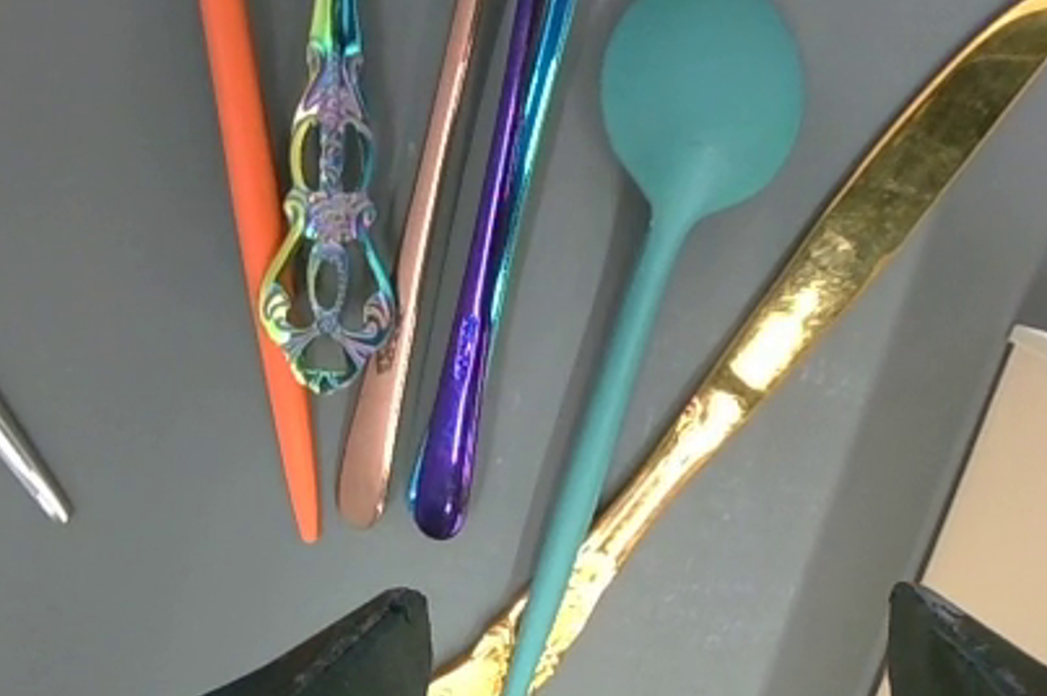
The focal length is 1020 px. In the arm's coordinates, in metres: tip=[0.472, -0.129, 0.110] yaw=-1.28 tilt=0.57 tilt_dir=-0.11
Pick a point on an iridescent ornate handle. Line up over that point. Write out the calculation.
Iridescent ornate handle: pixel (331, 206)
Spot straight below the gripper: (570, 444)
Gap right in the image ~ -0.045 m
Gap up in the image ~ 0.053 m
Image right, in the arm's axes = (cos(yaw), sin(yaw)) = (cos(-1.28), sin(-1.28)) = (0.287, -0.958)
Image up, in the arm's axes = (-sin(yaw), cos(yaw)) = (0.958, 0.287)
Move = gap right * image right + gap up * image up = -0.045 * (0.287, -0.958) + 0.053 * (0.958, 0.287) = (0.038, 0.058) m
Goal = tip + move = (0.472, -0.129) + (0.038, 0.058) = (0.510, -0.071) m
Length of the move = sqrt(0.038**2 + 0.058**2) = 0.069 m
Lined up before the move (within 0.02 m)? 0.069 >= 0.02, so no
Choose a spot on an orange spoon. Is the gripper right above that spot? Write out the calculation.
Orange spoon: pixel (237, 120)
Spot straight below the gripper: (570, 444)
Gap right in the image ~ -0.059 m
Gap up in the image ~ 0.068 m
Image right, in the arm's axes = (cos(yaw), sin(yaw)) = (cos(-1.28), sin(-1.28)) = (0.287, -0.958)
Image up, in the arm's axes = (-sin(yaw), cos(yaw)) = (0.958, 0.287)
Move = gap right * image right + gap up * image up = -0.059 * (0.287, -0.958) + 0.068 * (0.958, 0.287) = (0.048, 0.076) m
Goal = tip + move = (0.472, -0.129) + (0.048, 0.076) = (0.520, -0.053) m
Length of the move = sqrt(0.048**2 + 0.076**2) = 0.090 m
Lined up (within 0.02 m)? 0.090 >= 0.02, so no
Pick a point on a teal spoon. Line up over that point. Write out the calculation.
Teal spoon: pixel (700, 81)
Spot straight below the gripper: (570, 444)
Gap right in the image ~ 0.026 m
Gap up in the image ~ 0.074 m
Image right, in the arm's axes = (cos(yaw), sin(yaw)) = (cos(-1.28), sin(-1.28)) = (0.287, -0.958)
Image up, in the arm's axes = (-sin(yaw), cos(yaw)) = (0.958, 0.287)
Move = gap right * image right + gap up * image up = 0.026 * (0.287, -0.958) + 0.074 * (0.958, 0.287) = (0.078, -0.004) m
Goal = tip + move = (0.472, -0.129) + (0.078, -0.004) = (0.550, -0.133) m
Length of the move = sqrt(0.078**2 + (-0.004)**2) = 0.078 m
Lined up before the move (within 0.02 m)? 0.078 >= 0.02, so no
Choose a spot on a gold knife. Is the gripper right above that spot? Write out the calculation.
Gold knife: pixel (936, 133)
Spot straight below the gripper: (570, 444)
Gap right in the image ~ 0.082 m
Gap up in the image ~ 0.063 m
Image right, in the arm's axes = (cos(yaw), sin(yaw)) = (cos(-1.28), sin(-1.28)) = (0.287, -0.958)
Image up, in the arm's axes = (-sin(yaw), cos(yaw)) = (0.958, 0.287)
Move = gap right * image right + gap up * image up = 0.082 * (0.287, -0.958) + 0.063 * (0.958, 0.287) = (0.084, -0.060) m
Goal = tip + move = (0.472, -0.129) + (0.084, -0.060) = (0.556, -0.189) m
Length of the move = sqrt(0.084**2 + (-0.060)**2) = 0.103 m
Lined up (within 0.02 m)? 0.103 >= 0.02, so no
